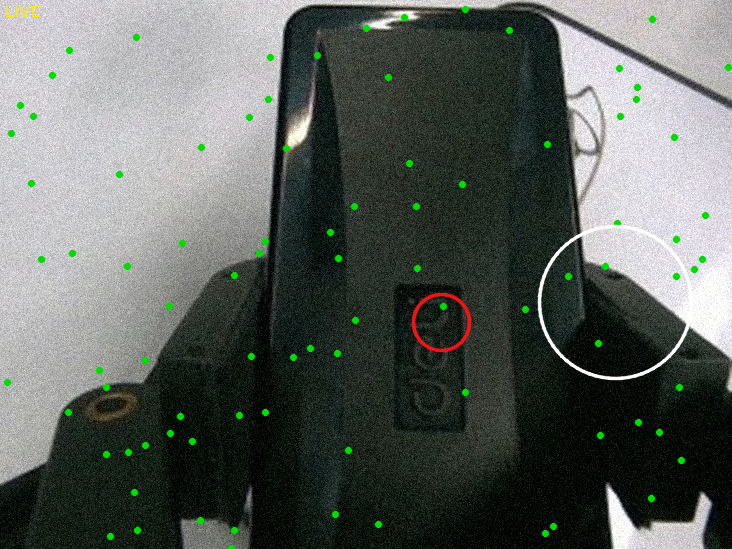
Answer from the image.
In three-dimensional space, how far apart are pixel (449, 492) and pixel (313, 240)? 0.038 m
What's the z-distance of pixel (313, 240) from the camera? 0.081 m
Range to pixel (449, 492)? 0.072 m
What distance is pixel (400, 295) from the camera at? 0.079 m
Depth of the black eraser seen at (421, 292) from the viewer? 0.079 m
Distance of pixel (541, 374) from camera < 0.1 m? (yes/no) Yes
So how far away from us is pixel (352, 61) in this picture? 0.088 m
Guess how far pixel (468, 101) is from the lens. 0.087 m
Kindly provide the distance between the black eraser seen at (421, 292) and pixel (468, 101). 0.031 m
